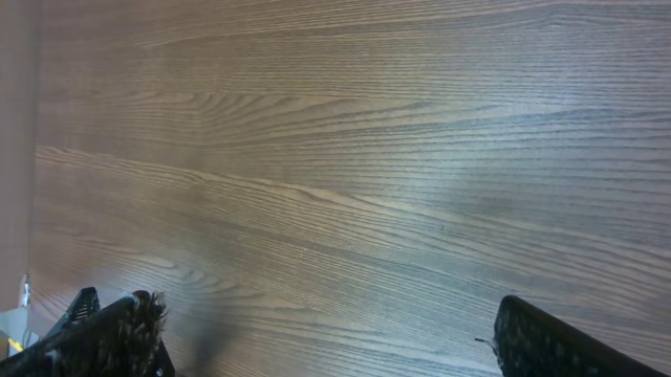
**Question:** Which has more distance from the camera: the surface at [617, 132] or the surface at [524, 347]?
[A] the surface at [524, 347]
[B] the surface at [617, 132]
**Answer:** [B] the surface at [617, 132]

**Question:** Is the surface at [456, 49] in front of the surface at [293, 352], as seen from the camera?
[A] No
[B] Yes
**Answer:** [B] Yes

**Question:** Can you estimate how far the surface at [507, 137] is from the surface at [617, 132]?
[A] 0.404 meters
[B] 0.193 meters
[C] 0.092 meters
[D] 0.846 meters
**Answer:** [C] 0.092 meters

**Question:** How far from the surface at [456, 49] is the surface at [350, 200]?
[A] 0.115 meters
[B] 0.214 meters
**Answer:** [B] 0.214 meters

